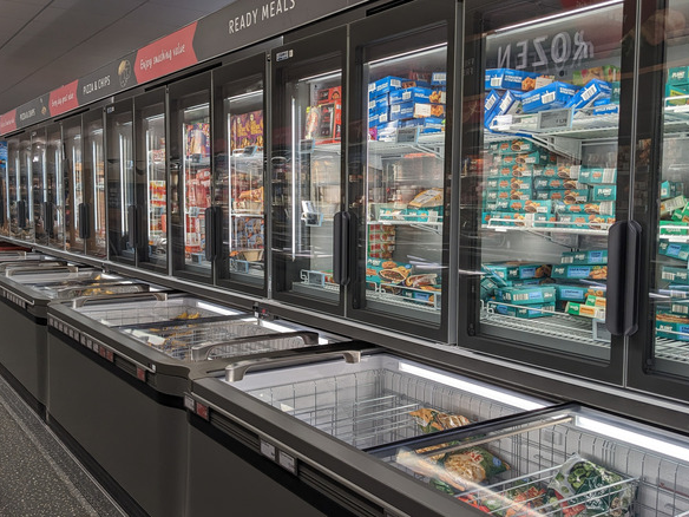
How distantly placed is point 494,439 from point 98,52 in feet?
23.7

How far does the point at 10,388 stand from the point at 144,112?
2521 mm

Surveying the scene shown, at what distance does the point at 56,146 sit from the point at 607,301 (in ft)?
18.5

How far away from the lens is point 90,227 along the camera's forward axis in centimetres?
519

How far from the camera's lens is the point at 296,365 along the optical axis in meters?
2.46

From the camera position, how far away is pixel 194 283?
3741 millimetres

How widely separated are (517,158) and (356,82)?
0.68m

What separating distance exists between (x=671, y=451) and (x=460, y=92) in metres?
1.17

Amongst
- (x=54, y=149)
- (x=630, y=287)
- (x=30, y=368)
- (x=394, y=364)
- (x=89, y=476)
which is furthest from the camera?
(x=54, y=149)

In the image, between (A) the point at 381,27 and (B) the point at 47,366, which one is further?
(B) the point at 47,366

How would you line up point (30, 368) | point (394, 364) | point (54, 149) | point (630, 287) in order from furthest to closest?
point (54, 149), point (30, 368), point (394, 364), point (630, 287)

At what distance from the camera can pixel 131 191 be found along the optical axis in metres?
4.47

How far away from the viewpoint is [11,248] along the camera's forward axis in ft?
25.7

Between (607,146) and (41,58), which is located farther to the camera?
(41,58)

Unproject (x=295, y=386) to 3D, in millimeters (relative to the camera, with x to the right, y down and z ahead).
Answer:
(-180, 470, 2427)

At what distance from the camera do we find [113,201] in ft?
15.6

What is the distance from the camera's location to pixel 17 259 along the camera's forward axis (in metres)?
6.50

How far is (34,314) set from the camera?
4.14m

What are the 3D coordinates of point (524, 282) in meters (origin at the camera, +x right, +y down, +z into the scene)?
(0.60, 0.08, 2.22)

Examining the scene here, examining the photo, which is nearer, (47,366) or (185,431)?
(185,431)

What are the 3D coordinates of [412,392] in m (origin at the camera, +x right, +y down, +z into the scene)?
(0.26, 0.51, 2.54)

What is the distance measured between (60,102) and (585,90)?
492 centimetres

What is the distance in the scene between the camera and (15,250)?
7.28 metres
